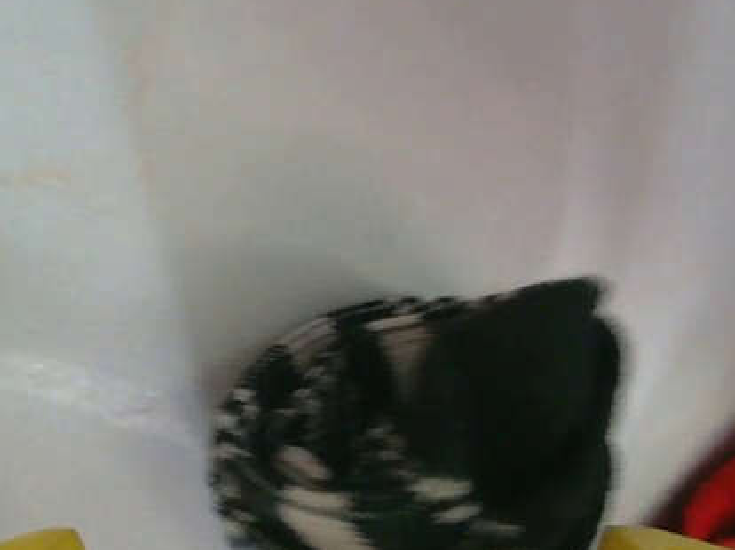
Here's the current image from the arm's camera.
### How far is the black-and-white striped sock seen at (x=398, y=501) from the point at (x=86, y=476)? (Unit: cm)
About 6.8 centimeters.

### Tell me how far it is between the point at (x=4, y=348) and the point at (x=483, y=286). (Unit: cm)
About 9.4 centimeters.

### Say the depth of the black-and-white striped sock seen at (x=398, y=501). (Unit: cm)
About 9.3 centimeters.

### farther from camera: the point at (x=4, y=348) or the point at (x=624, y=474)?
The point at (x=624, y=474).

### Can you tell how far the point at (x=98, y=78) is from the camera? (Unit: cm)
About 10.4 centimeters.

